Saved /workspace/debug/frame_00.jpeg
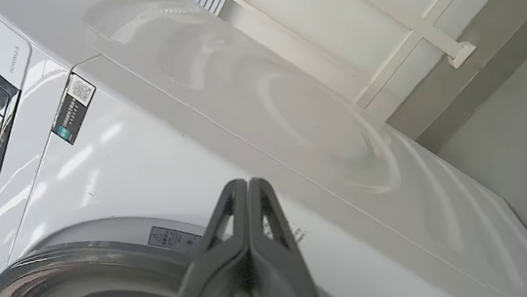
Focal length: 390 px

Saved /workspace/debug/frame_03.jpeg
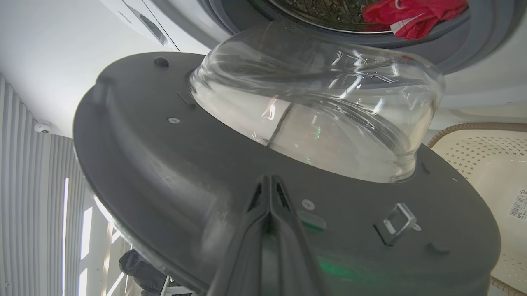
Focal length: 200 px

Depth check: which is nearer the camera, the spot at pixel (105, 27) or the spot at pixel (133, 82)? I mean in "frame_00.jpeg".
The spot at pixel (133, 82)
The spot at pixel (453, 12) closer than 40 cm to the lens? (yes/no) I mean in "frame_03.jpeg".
Yes
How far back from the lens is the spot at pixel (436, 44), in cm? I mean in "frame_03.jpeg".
26 cm
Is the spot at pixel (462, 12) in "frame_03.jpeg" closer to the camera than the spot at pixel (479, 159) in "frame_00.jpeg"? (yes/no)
Yes
